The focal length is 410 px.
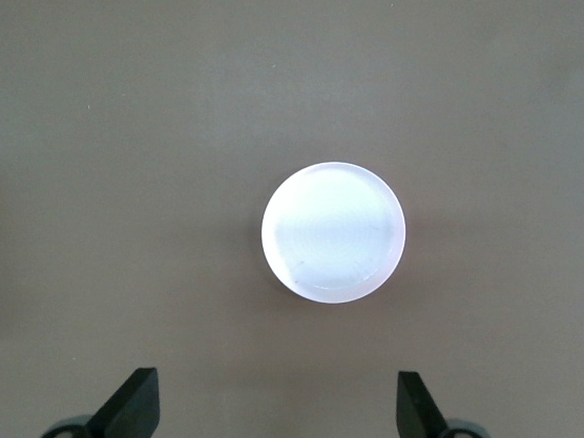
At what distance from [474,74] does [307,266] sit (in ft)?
1.058

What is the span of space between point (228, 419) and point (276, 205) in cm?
32.6

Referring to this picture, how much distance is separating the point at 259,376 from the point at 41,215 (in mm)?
370

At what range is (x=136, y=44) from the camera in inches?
20.25

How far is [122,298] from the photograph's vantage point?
1.859 ft

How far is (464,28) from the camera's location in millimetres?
493

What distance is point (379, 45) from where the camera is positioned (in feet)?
1.643

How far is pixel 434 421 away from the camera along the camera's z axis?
11.1cm

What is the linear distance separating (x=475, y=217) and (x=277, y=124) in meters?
0.286

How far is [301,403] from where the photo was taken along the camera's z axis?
57.8 centimetres

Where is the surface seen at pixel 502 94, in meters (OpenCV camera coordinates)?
(0.265, -0.157, 0.502)

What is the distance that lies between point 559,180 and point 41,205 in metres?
0.684

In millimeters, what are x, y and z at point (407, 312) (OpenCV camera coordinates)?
(159, 129, 551)

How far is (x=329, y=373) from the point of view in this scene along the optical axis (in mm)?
570

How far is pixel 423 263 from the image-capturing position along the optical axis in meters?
0.539

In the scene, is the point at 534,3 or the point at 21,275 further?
the point at 21,275

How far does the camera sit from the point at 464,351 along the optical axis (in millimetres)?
555

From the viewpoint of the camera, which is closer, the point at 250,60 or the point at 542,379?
the point at 250,60

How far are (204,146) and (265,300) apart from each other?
221 mm

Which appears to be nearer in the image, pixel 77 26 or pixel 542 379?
pixel 77 26

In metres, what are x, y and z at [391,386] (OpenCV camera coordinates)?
(0.142, 0.240, 0.568)
